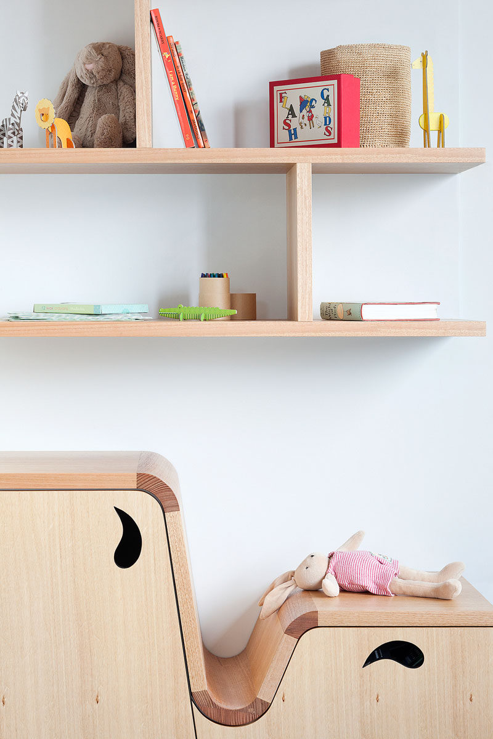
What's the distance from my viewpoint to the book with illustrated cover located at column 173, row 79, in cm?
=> approximately 176.5 cm
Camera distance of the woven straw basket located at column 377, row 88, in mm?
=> approximately 1814 mm
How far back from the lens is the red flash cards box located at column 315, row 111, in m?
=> approximately 1.786 m
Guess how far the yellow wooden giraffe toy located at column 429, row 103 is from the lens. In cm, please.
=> approximately 184.0 cm
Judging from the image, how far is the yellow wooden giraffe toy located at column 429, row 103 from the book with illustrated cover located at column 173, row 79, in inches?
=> approximately 18.7 in
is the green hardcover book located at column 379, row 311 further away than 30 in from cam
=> yes
